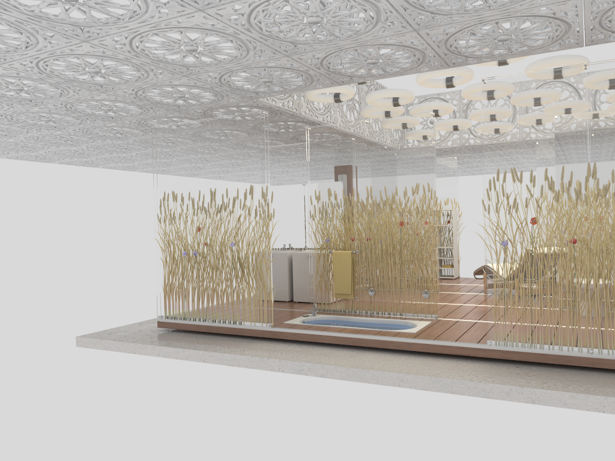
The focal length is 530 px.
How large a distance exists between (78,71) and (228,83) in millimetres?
1496

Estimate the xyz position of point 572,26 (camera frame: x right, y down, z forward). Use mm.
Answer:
(2160, -1665, 4349)

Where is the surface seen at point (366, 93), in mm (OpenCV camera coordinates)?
(1094, -2564, 9953)

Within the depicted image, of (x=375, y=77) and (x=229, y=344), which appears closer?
(x=375, y=77)

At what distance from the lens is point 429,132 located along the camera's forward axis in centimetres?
668

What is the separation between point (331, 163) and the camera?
733 cm

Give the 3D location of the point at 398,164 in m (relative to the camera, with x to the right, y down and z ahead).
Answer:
(1.18, -0.85, 6.88)

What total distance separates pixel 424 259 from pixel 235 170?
262 centimetres

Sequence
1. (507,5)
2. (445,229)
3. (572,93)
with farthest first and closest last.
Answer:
(445,229) > (572,93) > (507,5)

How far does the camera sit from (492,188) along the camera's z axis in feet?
16.9

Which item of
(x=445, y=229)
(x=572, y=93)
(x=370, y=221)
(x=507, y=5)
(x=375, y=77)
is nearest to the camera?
(x=507, y=5)

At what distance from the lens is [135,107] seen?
6.89 meters

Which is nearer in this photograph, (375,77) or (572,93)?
(572,93)

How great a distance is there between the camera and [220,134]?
6662 mm

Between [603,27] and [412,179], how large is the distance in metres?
2.84

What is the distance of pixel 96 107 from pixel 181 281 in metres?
2.48

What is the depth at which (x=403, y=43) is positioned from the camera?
4655 mm

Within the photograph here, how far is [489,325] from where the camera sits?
5187 mm

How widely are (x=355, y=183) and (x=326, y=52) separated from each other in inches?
100.0

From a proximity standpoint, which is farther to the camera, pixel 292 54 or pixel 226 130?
pixel 226 130

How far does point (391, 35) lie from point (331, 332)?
3.23 m

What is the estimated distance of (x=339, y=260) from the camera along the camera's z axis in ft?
23.7

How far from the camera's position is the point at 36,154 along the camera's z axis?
10.8 meters
